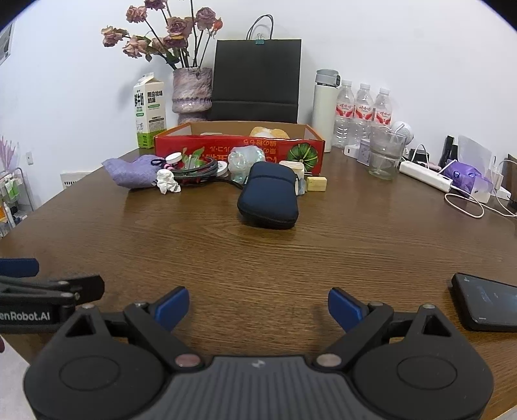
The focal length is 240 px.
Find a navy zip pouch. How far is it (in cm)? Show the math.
Position in the image: (269, 194)
Edges: (242, 190), (297, 200)
Size in the image = √((297 - 242)² + (200 - 190)²) = 56 px
Real size ≈ 6.8 cm
Distance from the camera = focal length · real size / size in the image = 240 · 6.8 / 56 = 29.1 cm
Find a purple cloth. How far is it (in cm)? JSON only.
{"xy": [131, 172], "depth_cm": 33.6}
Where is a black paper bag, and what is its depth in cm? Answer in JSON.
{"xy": [257, 79], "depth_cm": 56.8}
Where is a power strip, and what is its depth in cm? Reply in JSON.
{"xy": [424, 175], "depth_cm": 48.1}
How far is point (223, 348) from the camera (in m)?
0.151
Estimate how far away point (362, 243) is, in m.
0.260
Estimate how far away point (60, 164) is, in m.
0.945
